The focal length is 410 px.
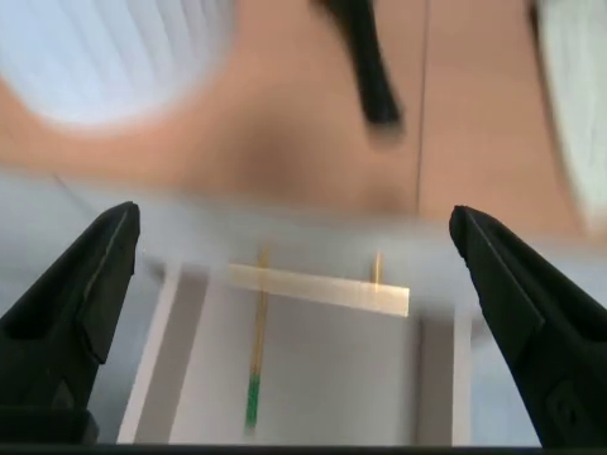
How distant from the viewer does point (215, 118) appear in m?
0.229

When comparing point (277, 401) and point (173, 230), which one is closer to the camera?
point (173, 230)

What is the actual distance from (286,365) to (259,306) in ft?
0.298

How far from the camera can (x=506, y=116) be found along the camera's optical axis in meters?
0.230

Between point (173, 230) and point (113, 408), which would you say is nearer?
point (173, 230)

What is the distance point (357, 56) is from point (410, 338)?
43.5 centimetres

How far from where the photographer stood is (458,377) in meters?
0.437

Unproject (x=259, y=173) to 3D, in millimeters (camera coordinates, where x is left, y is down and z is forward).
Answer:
(23, -28, 214)

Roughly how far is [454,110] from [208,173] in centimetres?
13.8

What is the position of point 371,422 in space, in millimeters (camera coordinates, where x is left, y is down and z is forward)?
(-86, 253, 543)

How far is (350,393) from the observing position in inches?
21.88

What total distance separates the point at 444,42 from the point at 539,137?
3.22 inches

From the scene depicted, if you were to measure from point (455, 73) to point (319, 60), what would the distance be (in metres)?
0.079

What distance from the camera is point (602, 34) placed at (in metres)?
0.246

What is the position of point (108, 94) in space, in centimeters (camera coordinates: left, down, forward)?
(10.4, -7.1, 21.0)

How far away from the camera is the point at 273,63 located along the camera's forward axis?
0.246 metres

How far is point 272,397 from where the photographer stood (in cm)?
55.9

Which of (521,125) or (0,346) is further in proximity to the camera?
(521,125)

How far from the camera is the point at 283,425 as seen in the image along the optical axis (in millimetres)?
547

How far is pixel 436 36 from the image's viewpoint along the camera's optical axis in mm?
260

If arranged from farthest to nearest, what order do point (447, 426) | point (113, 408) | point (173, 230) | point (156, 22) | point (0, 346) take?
point (113, 408) > point (447, 426) > point (173, 230) > point (156, 22) > point (0, 346)

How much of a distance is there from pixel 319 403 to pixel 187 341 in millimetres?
195

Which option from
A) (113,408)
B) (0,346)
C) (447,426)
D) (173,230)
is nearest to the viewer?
(0,346)
